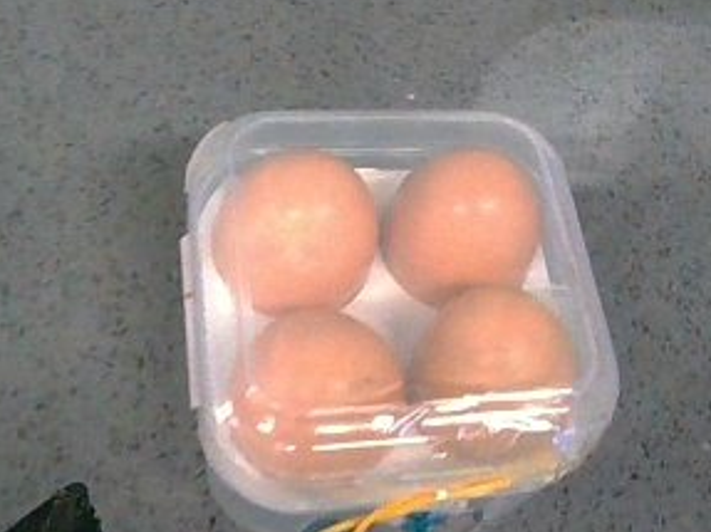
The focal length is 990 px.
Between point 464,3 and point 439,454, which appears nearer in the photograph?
point 439,454

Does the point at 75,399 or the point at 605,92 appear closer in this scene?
the point at 75,399

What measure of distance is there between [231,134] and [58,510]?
16.3 cm

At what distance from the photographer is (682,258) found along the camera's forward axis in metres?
0.333

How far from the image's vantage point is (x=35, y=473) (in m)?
0.255

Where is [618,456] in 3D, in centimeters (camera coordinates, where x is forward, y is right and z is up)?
(28.9, 7.8, -5.7)

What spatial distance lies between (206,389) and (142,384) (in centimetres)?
4.9

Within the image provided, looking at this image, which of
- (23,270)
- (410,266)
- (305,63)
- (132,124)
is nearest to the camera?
(410,266)

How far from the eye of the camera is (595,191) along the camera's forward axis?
34.1 centimetres

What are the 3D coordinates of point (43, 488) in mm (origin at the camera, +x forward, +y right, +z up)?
(253, -79, -57)

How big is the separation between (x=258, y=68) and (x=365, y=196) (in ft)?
0.362

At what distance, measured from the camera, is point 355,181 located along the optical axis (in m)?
0.247

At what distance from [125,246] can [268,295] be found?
3.11 inches

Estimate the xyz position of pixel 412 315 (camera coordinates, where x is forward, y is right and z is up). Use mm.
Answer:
(243, 14, -12)

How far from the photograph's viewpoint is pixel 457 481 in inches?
8.99

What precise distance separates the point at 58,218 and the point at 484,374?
14.1cm

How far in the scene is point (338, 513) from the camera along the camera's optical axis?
23.6 cm

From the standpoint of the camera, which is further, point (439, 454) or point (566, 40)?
point (566, 40)

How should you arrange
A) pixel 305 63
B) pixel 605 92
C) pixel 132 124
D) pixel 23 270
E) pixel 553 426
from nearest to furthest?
pixel 553 426, pixel 23 270, pixel 132 124, pixel 305 63, pixel 605 92

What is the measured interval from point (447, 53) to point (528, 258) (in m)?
0.139

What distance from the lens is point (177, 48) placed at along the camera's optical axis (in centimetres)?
33.9

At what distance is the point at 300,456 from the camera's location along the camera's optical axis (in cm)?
22.4

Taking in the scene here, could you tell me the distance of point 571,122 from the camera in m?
0.357
